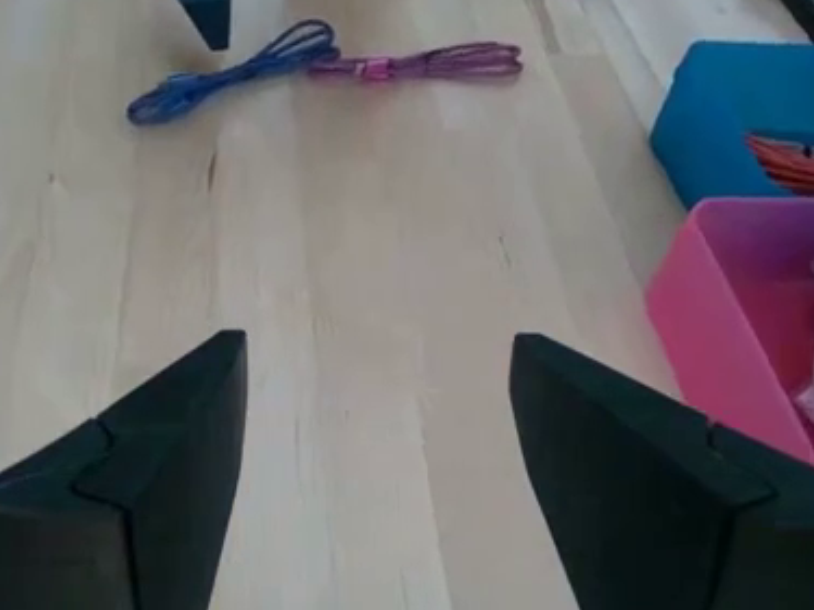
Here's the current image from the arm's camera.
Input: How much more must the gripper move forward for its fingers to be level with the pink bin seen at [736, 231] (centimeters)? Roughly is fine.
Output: 25 centimeters
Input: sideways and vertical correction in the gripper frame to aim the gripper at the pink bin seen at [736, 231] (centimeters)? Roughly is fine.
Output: right 20 centimeters, down 7 centimeters
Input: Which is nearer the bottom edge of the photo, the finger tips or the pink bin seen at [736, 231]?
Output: the finger tips
